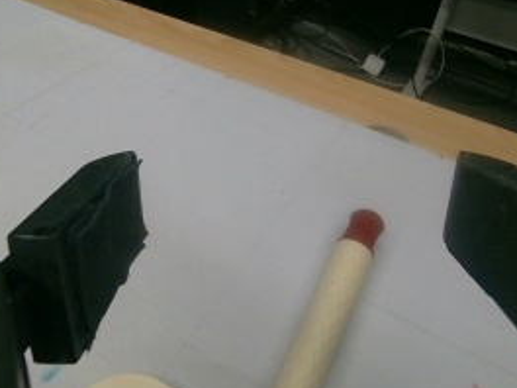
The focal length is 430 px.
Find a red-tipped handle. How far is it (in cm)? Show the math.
Location: (335, 291)
Opposite edges: (311, 300), (349, 317)
Size in pixels = sqrt((349 - 311)^2 + (317 - 300)^2) = 42 px
Actual size: about 2.1 cm
Distance = focal length * actual size / size in pixels = 430 * 2.1 / 42 = 21.5 cm
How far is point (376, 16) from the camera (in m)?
1.698
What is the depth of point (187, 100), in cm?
37.0
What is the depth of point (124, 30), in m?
0.494
